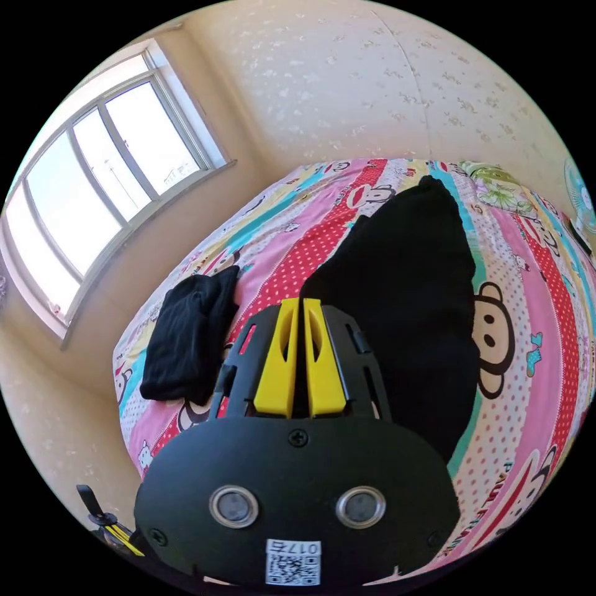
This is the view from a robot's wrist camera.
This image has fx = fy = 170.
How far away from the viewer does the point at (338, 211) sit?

Its depth is about 0.430m.

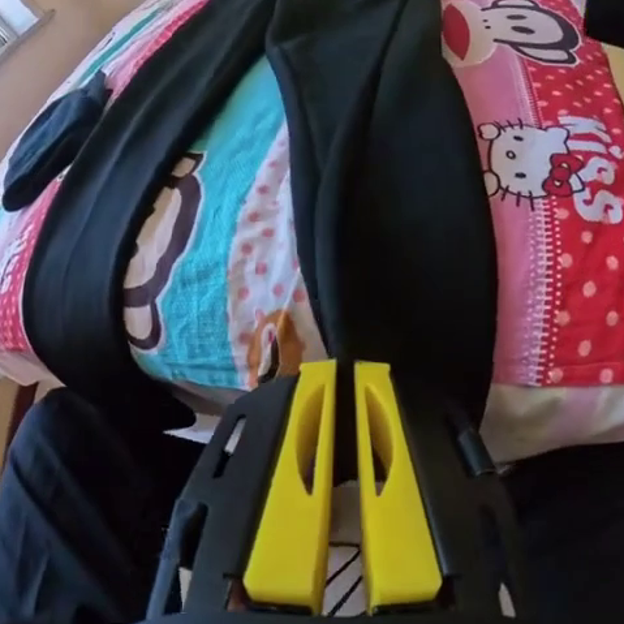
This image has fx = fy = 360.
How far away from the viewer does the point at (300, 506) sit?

Its depth is about 0.067m.

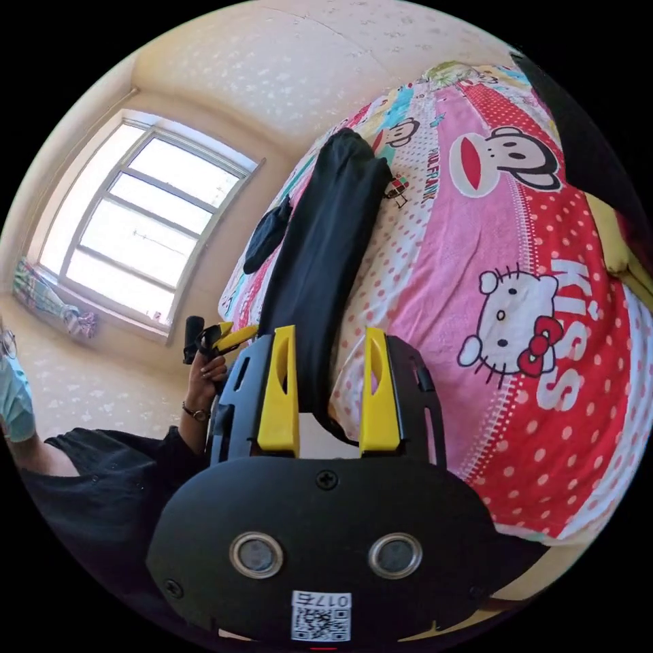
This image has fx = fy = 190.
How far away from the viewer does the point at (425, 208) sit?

Its depth is about 0.178m.

